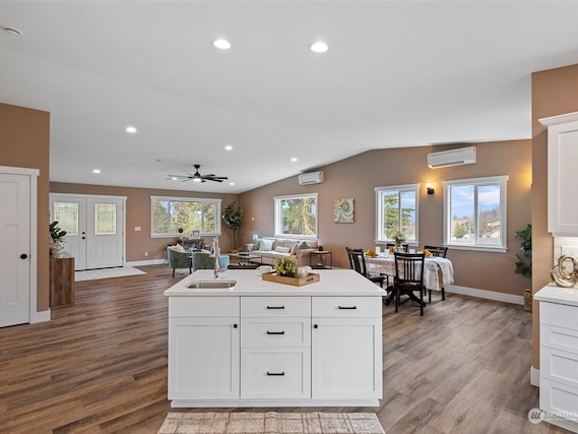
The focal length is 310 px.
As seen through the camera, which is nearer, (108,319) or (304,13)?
(304,13)

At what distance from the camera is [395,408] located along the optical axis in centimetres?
232

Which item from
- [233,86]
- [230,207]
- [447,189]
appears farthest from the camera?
[230,207]

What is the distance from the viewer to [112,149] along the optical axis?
5890 millimetres

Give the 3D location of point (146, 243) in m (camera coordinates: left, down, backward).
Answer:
(4.39, 0.81, -9.44)

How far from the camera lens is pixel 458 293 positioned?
5.93 m

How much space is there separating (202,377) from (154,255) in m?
8.23

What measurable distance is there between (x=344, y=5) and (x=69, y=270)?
528 centimetres

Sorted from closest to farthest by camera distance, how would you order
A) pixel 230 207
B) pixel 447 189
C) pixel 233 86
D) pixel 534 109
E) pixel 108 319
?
pixel 534 109 → pixel 233 86 → pixel 108 319 → pixel 447 189 → pixel 230 207

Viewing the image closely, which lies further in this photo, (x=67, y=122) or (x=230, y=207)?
(x=230, y=207)

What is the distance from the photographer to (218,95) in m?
3.69

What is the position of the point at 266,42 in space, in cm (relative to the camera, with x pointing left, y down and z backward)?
(18, -137, -244)

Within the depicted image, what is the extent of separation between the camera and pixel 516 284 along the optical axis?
529 centimetres

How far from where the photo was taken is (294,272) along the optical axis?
95.9 inches

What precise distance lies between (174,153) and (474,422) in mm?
6214

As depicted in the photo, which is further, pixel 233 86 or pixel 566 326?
pixel 233 86

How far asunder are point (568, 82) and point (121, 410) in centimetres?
431

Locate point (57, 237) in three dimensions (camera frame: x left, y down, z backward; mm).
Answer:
(3910, 341, -5122)

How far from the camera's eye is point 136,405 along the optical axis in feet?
7.51

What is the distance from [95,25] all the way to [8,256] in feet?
10.6

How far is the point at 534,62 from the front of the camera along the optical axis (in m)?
2.60

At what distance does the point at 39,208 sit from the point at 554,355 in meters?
5.55

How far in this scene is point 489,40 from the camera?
2304mm
